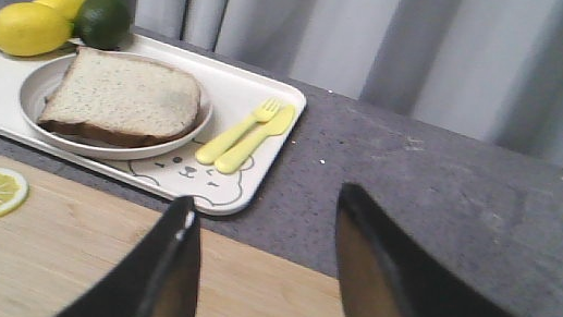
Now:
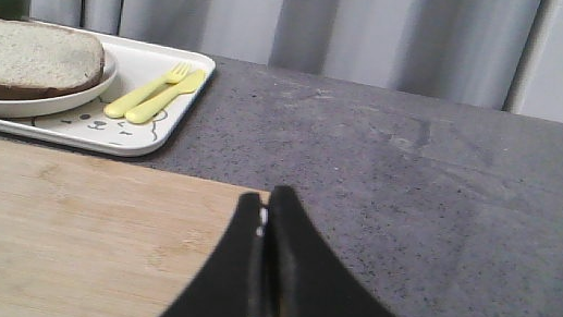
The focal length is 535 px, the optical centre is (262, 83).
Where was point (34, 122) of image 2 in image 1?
[130, 164]
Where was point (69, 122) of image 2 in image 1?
[162, 166]
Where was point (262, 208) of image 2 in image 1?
on the gripper
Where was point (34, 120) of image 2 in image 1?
[131, 162]
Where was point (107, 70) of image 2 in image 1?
[202, 109]
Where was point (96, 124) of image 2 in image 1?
[187, 171]
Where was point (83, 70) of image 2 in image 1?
[180, 116]
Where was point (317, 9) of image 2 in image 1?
[419, 46]
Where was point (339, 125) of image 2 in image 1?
[427, 190]
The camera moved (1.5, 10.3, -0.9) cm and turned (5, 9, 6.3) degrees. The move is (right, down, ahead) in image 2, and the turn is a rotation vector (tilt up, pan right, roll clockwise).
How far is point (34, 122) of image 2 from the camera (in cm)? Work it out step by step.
In image 1: (130, 164)
Lens distortion: small
Corrected for the turn = (130, 164) rotated by (-5, -9, -6.3) degrees = (46, 238)
Shift in y = 238 - 122 = 116 px
Pixels from centre = 238 - 83 = 155 px
Depth = (focal length · move down - pixels from centre · move ahead) / shift = (535 · 10.3 - 155 · (-0.9)) / 116 = (5510.5 - (-139.5)) / 116 = 5650 / 116 = 48.7 cm
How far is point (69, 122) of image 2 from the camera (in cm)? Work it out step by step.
In image 1: (162, 166)
Lens distortion: small
Corrected for the turn = (162, 166) rotated by (-5, -9, -6.3) degrees = (82, 235)
Shift in y = 235 - 122 = 113 px
Pixels from centre = 235 - 83 = 152 px
Depth = (focal length · move down - pixels from centre · move ahead) / shift = (535 · 10.3 - 152 · (-0.9)) / 113 = (5510.5 - (-136.8)) / 113 = 5647.3 / 113 = 50.0 cm
